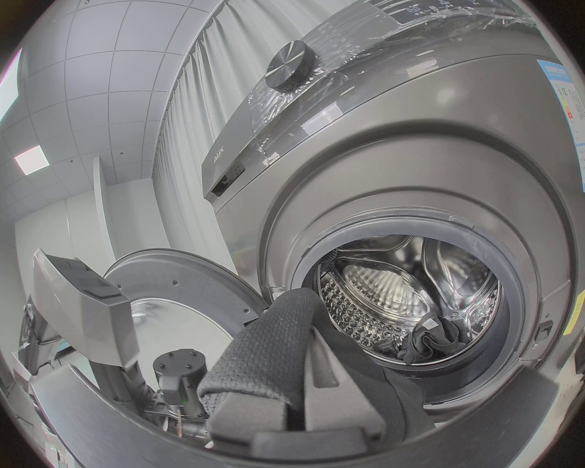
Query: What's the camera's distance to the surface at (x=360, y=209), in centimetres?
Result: Around 15.6 cm
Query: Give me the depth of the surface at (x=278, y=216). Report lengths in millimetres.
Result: Around 230 mm
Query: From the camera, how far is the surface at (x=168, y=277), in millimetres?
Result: Around 236 mm
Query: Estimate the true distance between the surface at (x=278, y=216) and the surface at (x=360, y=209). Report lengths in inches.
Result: Around 4.5 in
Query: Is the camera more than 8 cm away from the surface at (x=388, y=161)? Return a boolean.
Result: True
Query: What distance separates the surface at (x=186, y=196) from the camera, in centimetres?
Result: Around 178.4 cm
